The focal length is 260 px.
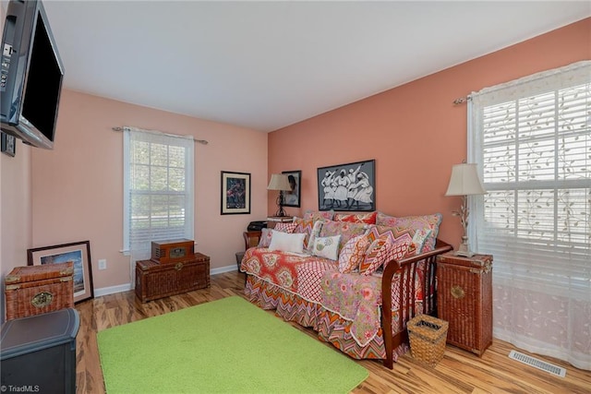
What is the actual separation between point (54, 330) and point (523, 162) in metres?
3.18

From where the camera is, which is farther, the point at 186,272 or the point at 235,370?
the point at 186,272

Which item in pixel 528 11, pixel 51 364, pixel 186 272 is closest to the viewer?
pixel 51 364

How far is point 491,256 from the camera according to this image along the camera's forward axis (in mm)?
2113

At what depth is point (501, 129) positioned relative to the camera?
2.21 m

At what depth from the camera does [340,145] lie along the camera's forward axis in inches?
141

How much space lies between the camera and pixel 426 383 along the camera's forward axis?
5.53 feet

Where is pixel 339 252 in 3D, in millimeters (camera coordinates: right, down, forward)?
(458, 579, 2750)

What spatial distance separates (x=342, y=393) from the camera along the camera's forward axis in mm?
1590

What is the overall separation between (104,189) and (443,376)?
386cm

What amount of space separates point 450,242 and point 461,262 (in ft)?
1.61

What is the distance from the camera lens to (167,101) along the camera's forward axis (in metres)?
3.34

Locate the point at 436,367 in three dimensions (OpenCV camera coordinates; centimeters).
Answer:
(99, 120, 184)

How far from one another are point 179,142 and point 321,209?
226 centimetres

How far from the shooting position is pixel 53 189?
9.52 ft

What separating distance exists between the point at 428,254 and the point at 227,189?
10.3ft

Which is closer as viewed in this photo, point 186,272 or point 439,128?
point 439,128

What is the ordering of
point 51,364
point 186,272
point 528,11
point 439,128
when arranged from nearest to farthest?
point 51,364, point 528,11, point 439,128, point 186,272

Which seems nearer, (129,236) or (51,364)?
(51,364)

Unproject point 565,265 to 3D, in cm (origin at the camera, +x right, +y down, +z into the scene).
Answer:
(196, 50, 191)

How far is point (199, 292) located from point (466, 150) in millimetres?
3332

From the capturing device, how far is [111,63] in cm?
240

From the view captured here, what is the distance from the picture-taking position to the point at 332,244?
2.78 meters
